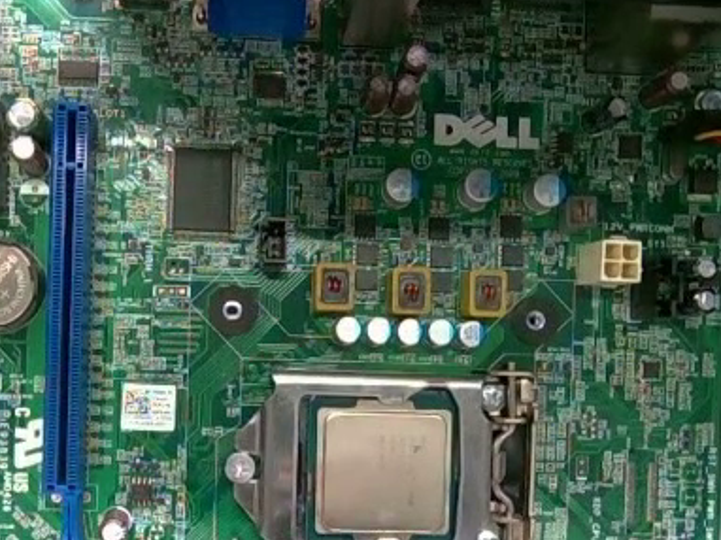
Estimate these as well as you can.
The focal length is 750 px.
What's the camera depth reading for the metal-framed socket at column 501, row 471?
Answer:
~0.183 metres
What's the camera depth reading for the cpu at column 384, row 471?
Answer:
~0.177 metres
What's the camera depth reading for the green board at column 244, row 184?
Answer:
~0.185 metres
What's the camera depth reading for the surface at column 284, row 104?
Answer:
~0.188 metres
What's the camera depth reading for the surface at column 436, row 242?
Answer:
~0.190 metres
